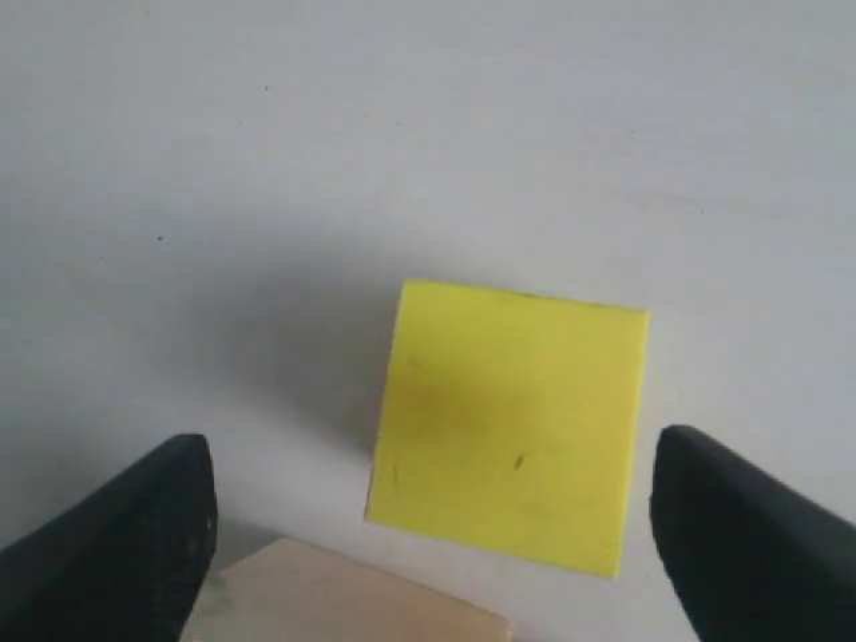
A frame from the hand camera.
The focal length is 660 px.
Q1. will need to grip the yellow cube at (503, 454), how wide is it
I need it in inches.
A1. 2.3 in

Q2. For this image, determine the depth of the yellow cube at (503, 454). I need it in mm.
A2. 154 mm

